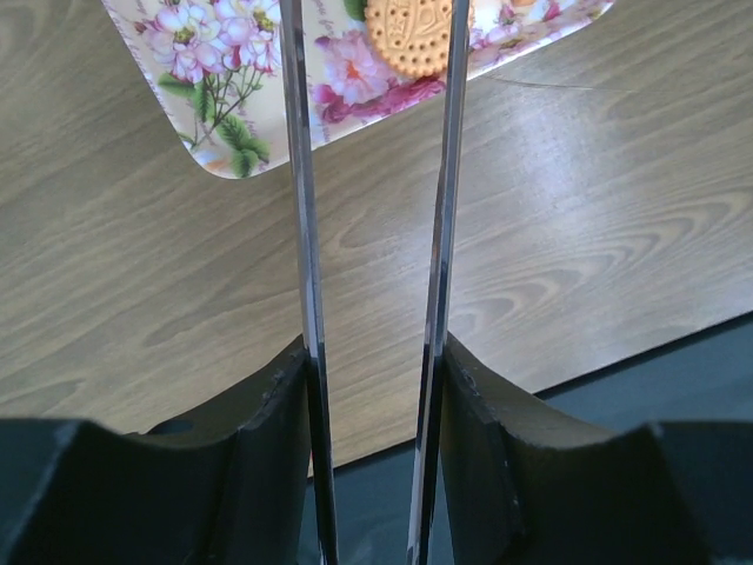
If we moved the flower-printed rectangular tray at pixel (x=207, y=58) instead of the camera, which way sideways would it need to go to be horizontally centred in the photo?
Right
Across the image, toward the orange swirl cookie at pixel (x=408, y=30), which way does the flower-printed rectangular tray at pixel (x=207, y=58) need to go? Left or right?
Right
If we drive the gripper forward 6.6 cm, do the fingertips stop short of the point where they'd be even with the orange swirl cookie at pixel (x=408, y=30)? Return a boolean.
True
